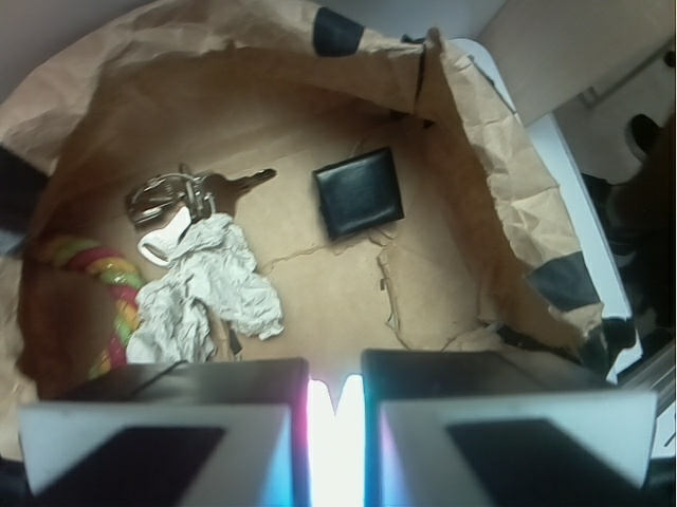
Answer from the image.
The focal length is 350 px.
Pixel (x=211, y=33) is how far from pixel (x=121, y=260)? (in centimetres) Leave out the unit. 12.5
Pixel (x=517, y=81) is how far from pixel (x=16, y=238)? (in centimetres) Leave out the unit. 29.4
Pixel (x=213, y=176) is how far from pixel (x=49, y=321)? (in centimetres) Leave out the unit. 12.3
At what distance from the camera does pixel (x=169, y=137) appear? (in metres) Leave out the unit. 0.197
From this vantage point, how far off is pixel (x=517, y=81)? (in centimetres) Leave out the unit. 23.3
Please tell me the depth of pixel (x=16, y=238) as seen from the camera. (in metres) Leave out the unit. 0.110
